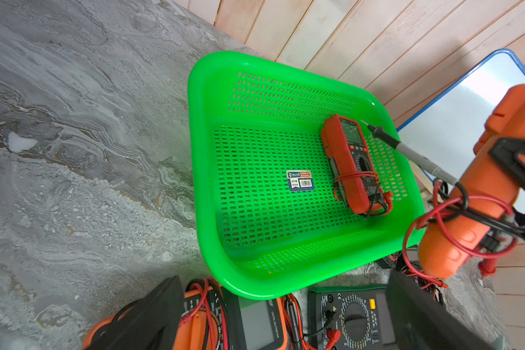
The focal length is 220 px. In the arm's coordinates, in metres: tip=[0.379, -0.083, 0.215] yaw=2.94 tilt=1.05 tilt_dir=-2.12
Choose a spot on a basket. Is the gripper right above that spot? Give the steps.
Basket: at (280, 239)
Where the gripper would land: (217, 283)
Offset right in the image ≈ 0.108 m
Offset up in the image ≈ 0.052 m
Image right, in the arm's axes = (cos(yaw), sin(yaw)) = (cos(2.94), sin(2.94)) = (-0.980, 0.200)
Image up, in the arm's axes = (-sin(yaw), cos(yaw)) = (-0.200, -0.980)
Move = offset right × image right + offset up × image up = 0.108 × (-0.980, 0.200) + 0.052 × (-0.200, -0.980) = (-0.116, -0.029) m
New position = tip + move = (0.379, -0.083) + (-0.116, -0.029) = (0.263, -0.112) m
Distance to move = √((-0.116)² + (-0.029)²) = 0.120 m
Lined up (within 0.02 m)? 0.120 ≥ 0.02, so no
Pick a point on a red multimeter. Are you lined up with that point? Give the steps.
Red multimeter: at (364, 198)
Where the gripper would land: (217, 283)
Offset right in the image ≈ 0.225 m
Offset up in the image ≈ 0.110 m
Image right, in the arm's axes = (cos(yaw), sin(yaw)) = (cos(2.94), sin(2.94)) = (-0.980, 0.200)
Image up, in the arm's axes = (-sin(yaw), cos(yaw)) = (-0.200, -0.980)
Move = offset right × image right + offset up × image up = 0.225 × (-0.980, 0.200) + 0.110 × (-0.200, -0.980) = (-0.242, -0.063) m
New position = tip + move = (0.379, -0.083) + (-0.242, -0.063) = (0.137, -0.146) m
Distance to move = √((-0.242)² + (-0.063)²) = 0.250 m
Lined up (within 0.02 m)? 0.250 ≥ 0.02, so no
